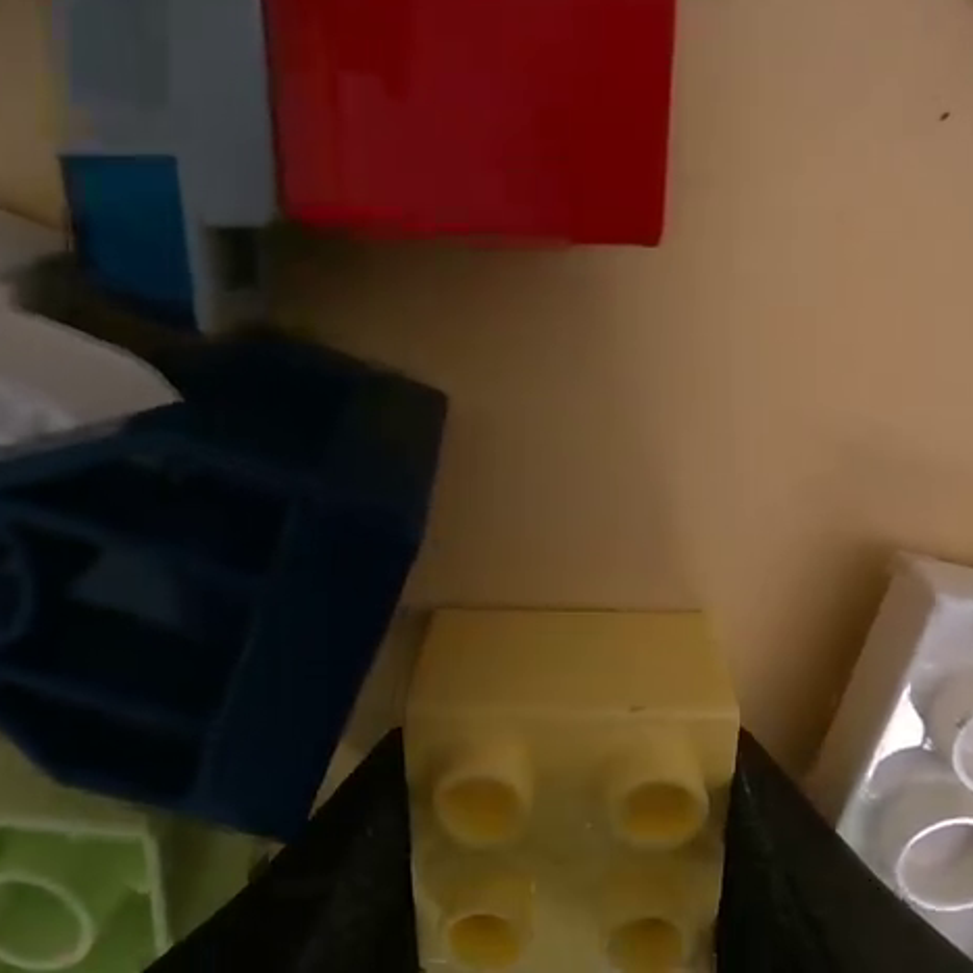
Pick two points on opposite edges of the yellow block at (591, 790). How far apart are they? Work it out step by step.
True size ≈ 3.1 cm
Endpoints: (409, 790), (728, 790)
Apparent size = 728 − 409 = 319 px
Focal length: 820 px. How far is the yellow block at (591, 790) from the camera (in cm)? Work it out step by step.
Distance = focal length × true size / apparent size = 820 × 3.1 / 319 = 8.0 cm
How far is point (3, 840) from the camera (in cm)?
7.8
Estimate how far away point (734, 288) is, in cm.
8.1
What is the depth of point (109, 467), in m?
0.061
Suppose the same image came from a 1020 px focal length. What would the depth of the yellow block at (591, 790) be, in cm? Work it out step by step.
Distance = focal length × true size / apparent size = 1020 × 3.1 / 319 = 9.9 cm
